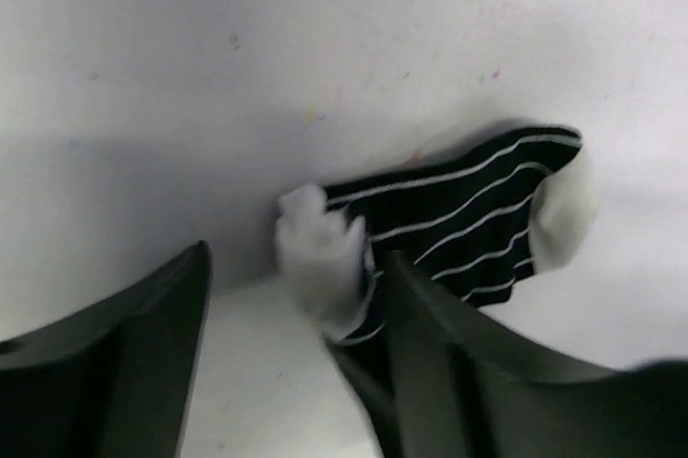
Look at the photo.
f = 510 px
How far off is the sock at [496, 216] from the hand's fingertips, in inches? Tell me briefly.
The sock at [496, 216] is 3.8 inches away.
